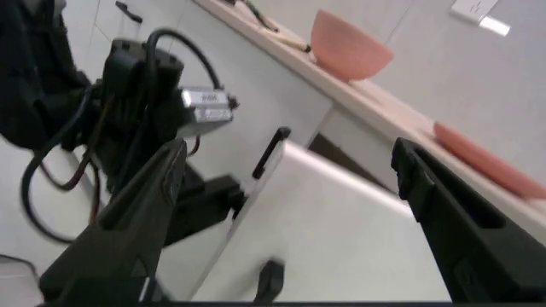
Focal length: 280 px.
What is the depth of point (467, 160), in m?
0.353
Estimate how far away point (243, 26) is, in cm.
44.8
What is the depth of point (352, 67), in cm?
42.6
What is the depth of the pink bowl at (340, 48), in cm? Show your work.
Physical size ≈ 12.1 cm
Edges: (312, 31), (378, 71)
Size in the image = √((378 − 312)² + (71 − 31)²) = 77 px
Distance = focal length × physical size / size in the image = 280 × 12.1 / 77 = 44.0 cm
